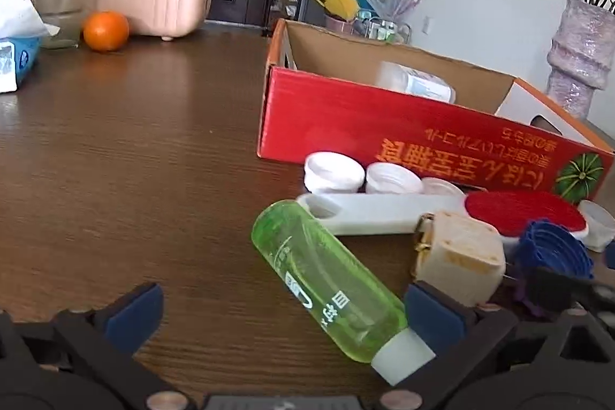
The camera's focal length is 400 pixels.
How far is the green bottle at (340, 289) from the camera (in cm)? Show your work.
Actual span: about 2.9 cm
Edges: (312, 315), (366, 268)
Span in the image = sqrt((366 - 312)^2 + (315 - 268)^2) = 72 px
Distance = focal length * actual span / span in the image = 400 * 2.9 / 72 = 16.1 cm
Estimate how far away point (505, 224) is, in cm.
22.0
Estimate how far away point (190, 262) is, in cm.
19.1
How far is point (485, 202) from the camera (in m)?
0.238
